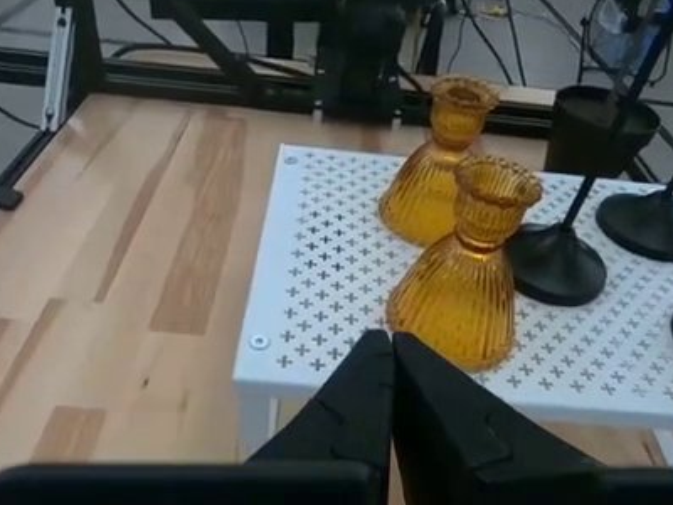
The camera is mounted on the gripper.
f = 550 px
I want the one farther from the camera, the spot at (76, 209) or the spot at (514, 445).
the spot at (76, 209)
Which lies at a shorter distance from the camera: the spot at (419, 414) or the spot at (542, 56)?
the spot at (419, 414)
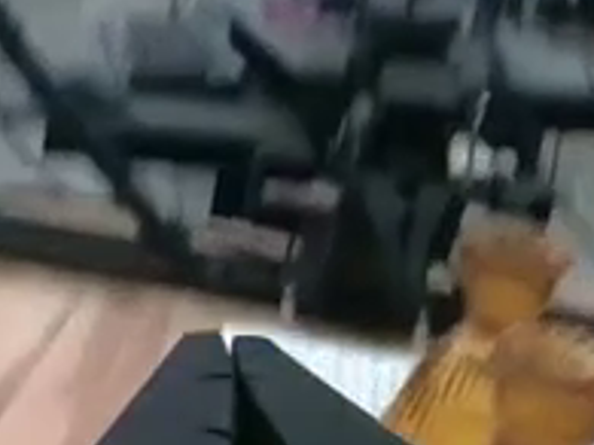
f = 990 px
I want the one farther from the camera, the spot at (239, 160) or the spot at (473, 86).
the spot at (239, 160)
Which lies at a shorter distance from the camera: the spot at (321, 129) or the spot at (129, 175)?
the spot at (129, 175)
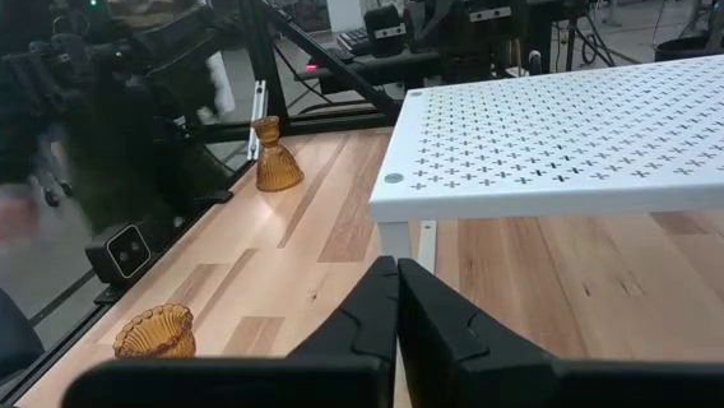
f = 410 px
I want the one farther from the camera, the spot at (212, 388) or the spot at (137, 274).
the spot at (137, 274)
Which lies at a shorter distance from the camera: the spot at (529, 89) or the spot at (354, 226)?
the spot at (529, 89)
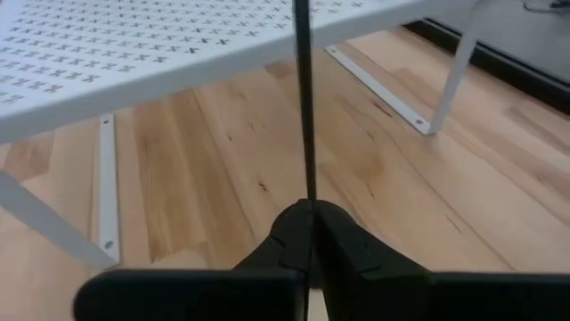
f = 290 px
I want the one farther from the camera, the spot at (556, 132) or the spot at (478, 77).
the spot at (478, 77)
Which lies at a shorter distance from the camera: the spot at (249, 119) or the spot at (361, 20)?
the spot at (361, 20)
